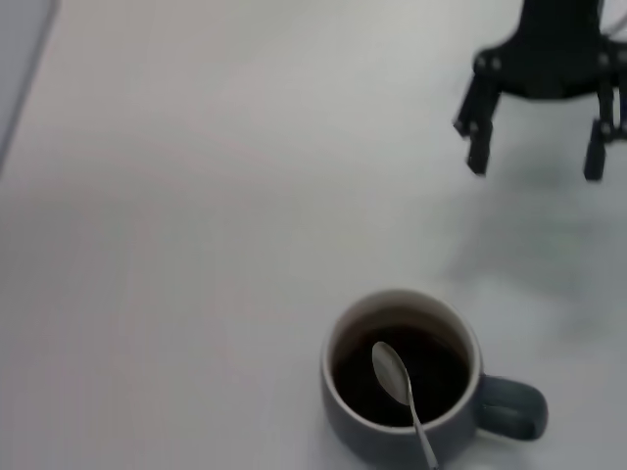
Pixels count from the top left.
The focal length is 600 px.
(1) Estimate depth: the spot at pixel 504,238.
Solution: 435 millimeters
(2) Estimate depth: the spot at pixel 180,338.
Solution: 433 millimeters
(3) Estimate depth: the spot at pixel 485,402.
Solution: 309 millimeters
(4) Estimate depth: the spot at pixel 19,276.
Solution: 486 millimeters
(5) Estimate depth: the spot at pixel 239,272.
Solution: 455 millimeters
